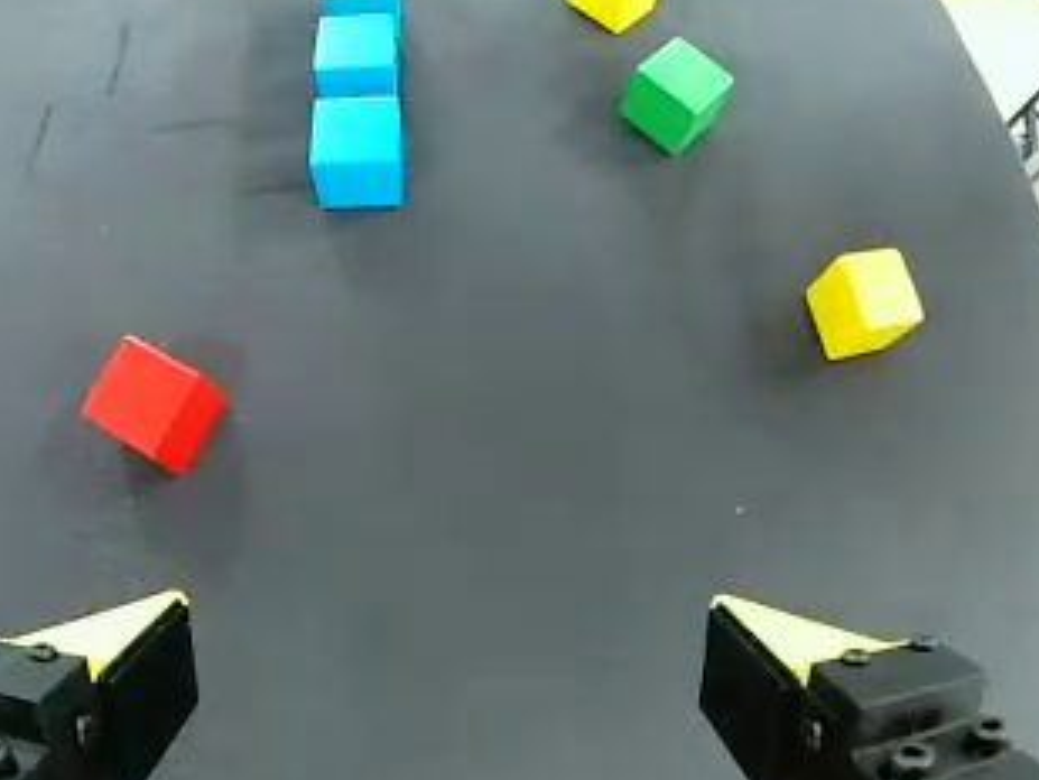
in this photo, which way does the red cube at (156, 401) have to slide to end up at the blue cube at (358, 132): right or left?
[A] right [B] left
[A] right
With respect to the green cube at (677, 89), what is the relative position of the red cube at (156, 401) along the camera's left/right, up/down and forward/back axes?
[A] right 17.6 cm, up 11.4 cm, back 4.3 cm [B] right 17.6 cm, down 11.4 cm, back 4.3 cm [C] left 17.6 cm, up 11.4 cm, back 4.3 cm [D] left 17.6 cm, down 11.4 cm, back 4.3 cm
[D] left 17.6 cm, down 11.4 cm, back 4.3 cm
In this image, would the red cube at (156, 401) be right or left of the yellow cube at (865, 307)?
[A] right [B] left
[B] left
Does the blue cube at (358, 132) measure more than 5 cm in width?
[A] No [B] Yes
[A] No
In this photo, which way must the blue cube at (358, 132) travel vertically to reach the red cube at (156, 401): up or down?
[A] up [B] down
[B] down
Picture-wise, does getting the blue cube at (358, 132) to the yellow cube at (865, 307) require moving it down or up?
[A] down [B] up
[A] down
